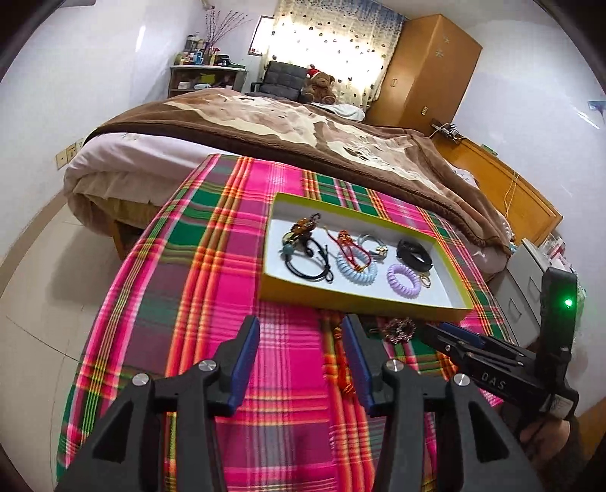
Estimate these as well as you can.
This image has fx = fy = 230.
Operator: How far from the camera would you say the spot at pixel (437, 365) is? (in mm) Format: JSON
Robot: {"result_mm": 204}
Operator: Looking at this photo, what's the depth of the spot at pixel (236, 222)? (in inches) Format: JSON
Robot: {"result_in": 11.1}
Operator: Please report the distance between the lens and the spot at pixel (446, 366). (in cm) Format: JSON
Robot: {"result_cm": 20.6}
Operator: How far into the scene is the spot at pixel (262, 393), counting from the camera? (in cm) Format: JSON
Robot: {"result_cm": 14.5}
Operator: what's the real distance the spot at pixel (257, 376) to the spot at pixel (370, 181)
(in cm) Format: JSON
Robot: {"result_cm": 57.3}
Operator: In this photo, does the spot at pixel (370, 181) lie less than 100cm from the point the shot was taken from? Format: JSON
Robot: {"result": true}
